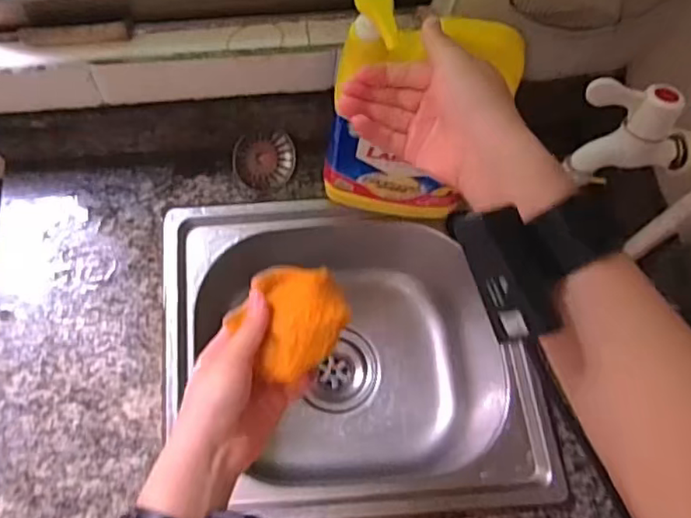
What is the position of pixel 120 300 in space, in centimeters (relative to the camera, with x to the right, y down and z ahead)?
(-24.9, 4.6, 64.4)

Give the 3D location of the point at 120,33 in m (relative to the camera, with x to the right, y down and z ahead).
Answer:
(-0.230, -0.230, 0.577)

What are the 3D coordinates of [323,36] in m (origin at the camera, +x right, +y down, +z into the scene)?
(-0.024, -0.229, 0.607)

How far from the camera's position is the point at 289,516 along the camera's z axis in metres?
0.596

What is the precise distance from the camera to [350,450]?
79.4 cm

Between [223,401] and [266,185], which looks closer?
[223,401]

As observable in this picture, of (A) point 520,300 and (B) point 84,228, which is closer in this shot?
(A) point 520,300

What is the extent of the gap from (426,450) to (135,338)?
1.268 feet

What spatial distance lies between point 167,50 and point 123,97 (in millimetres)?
75

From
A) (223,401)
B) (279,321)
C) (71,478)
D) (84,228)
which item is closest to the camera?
(223,401)

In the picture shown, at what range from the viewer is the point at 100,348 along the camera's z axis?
0.626 meters

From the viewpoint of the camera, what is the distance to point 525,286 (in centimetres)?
32.8

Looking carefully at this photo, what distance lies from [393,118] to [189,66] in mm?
270

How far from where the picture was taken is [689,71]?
0.602m

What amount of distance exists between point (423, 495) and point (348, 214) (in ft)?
0.998

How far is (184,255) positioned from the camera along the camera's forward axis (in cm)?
67.3

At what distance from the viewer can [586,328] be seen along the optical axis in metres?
0.338

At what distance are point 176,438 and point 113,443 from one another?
246 millimetres

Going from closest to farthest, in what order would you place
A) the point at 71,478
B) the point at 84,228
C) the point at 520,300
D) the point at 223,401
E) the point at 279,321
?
the point at 520,300, the point at 223,401, the point at 279,321, the point at 71,478, the point at 84,228

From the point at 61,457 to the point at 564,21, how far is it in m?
0.620

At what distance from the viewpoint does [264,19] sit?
0.607 m

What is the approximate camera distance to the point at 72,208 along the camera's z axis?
0.674 metres

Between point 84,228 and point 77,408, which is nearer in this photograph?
point 77,408
